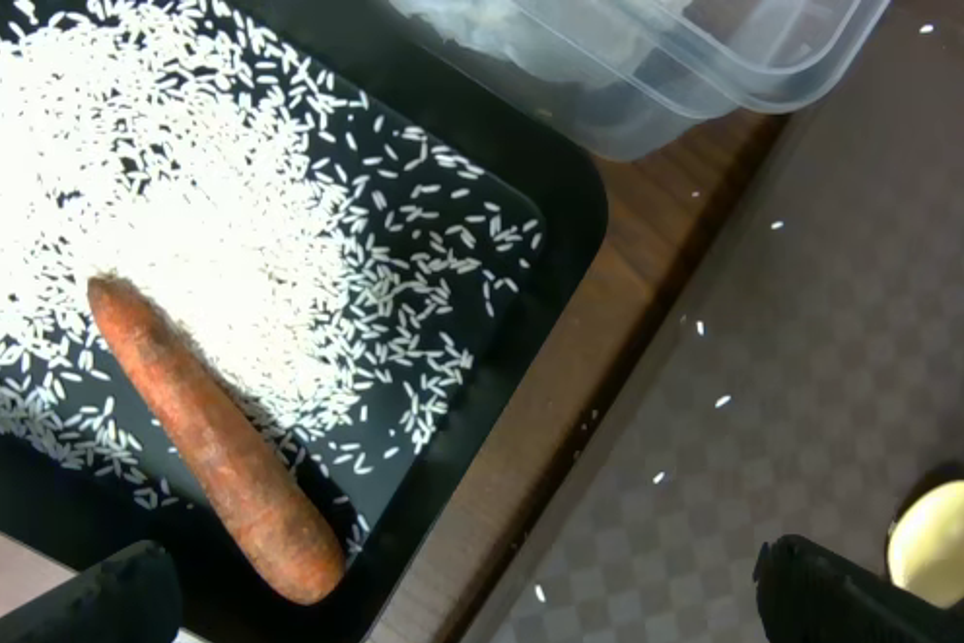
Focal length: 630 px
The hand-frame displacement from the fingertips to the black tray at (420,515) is 0.014 m to the left, 0.070 m down and 0.095 m forward.
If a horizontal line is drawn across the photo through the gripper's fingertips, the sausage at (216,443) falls above it.
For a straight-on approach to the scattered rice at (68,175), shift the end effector 0.134 m to the left and 0.032 m up.
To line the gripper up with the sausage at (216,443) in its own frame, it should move 0.078 m to the left and 0.043 m down.
